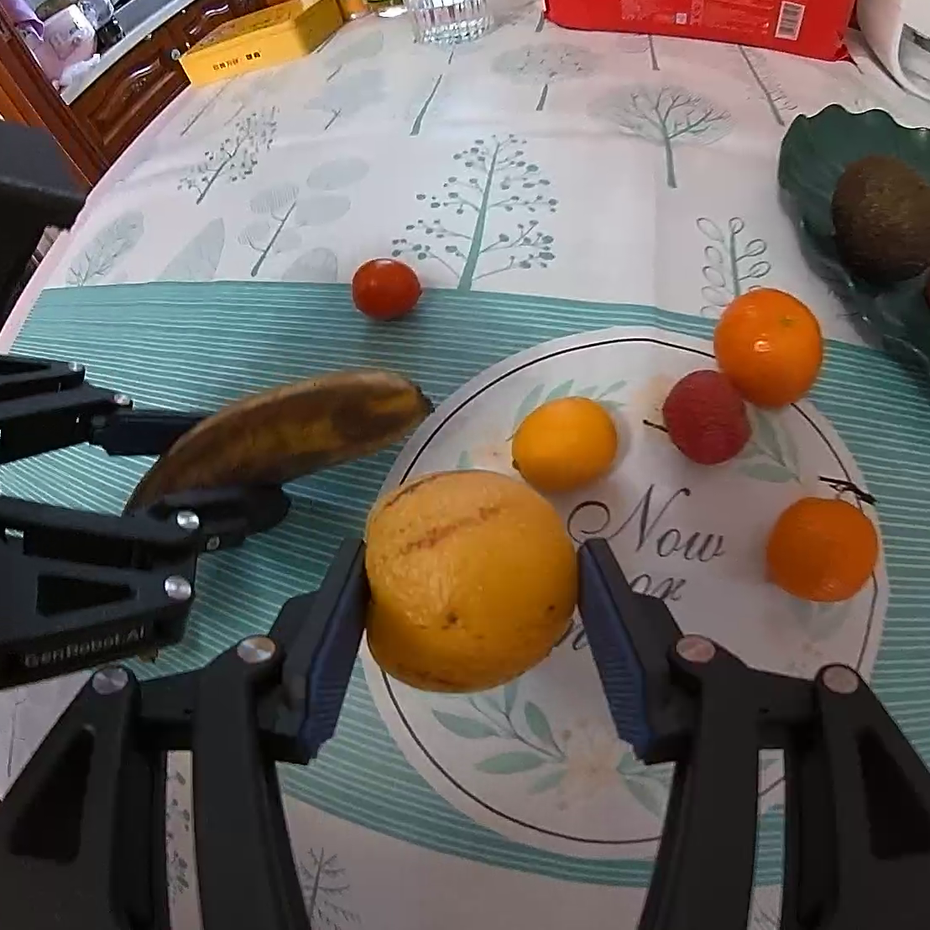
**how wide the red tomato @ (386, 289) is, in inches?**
1.2 inches.

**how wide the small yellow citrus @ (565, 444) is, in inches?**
1.5 inches.

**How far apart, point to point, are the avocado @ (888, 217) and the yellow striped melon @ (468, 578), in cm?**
22.7 centimetres.

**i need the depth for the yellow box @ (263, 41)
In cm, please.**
40.9 centimetres.

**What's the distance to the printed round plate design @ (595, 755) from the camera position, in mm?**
142 millimetres.

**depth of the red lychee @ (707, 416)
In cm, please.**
16.1 centimetres.

